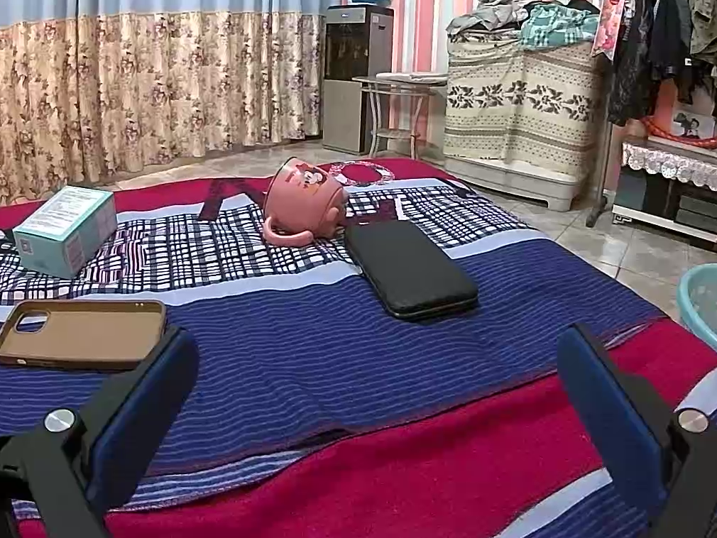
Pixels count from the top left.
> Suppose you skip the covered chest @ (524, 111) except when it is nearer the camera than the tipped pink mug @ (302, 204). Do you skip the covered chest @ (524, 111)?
Yes.
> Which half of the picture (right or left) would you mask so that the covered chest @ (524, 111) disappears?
Right.
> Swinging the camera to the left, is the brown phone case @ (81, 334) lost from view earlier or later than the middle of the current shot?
Later.
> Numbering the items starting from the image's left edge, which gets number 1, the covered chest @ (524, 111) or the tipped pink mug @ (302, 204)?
The tipped pink mug.
